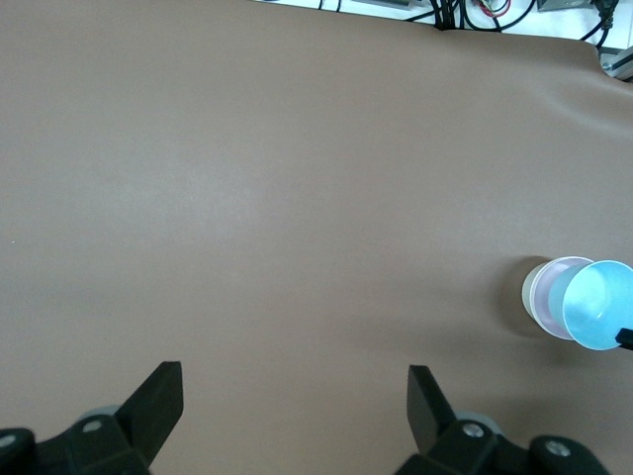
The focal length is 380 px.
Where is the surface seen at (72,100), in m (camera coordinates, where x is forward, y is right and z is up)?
(0.585, -0.380, 0.218)

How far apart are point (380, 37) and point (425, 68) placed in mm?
86

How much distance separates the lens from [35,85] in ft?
1.917

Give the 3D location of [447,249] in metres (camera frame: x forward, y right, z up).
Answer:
(0.589, 0.197, -0.013)

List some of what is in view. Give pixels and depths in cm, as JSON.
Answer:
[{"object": "blue bowl", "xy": [595, 308], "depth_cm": 53.6}]

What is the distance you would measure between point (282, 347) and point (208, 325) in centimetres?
11.9

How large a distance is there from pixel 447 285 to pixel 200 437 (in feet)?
1.467

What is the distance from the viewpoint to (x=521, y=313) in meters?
0.590

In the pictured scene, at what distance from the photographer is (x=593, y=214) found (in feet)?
1.938

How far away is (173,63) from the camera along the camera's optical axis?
58.6cm

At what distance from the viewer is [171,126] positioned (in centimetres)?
58.6

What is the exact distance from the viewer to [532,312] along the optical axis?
1.832 feet

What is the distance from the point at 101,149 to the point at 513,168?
0.637 meters

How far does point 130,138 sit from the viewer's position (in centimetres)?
58.6

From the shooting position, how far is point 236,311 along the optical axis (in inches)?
23.11
